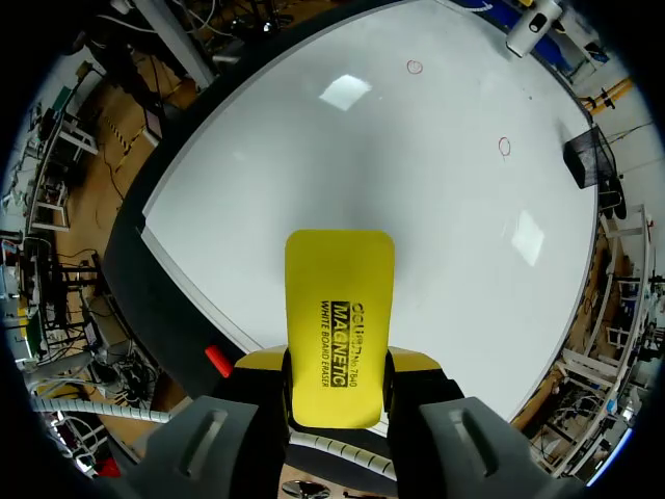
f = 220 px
[request] What's the camera depth reading for the surface at [265, 206]? A rough figure will do.
[reply] 7 in.
[request] How far would I have to move to get from the surface at [371, 430] to the surface at [164, 274] in a straight line? A rough figure will do.
[reply] 11 in.
[request] i need the depth for the surface at [366, 89]
A rough figure will do.
[reply] 8 in.
[request] How much distance separates the camera from the surface at [224, 288]? A rough figure will do.
[reply] 7 in.
[request] Distance of the surface at [224, 288] relative to the surface at [366, 89]? A rough figure will do.
[reply] 10 in.
[request] How far from the surface at [422, 108] is the surface at [284, 333]? A rough figure will do.
[reply] 11 in.
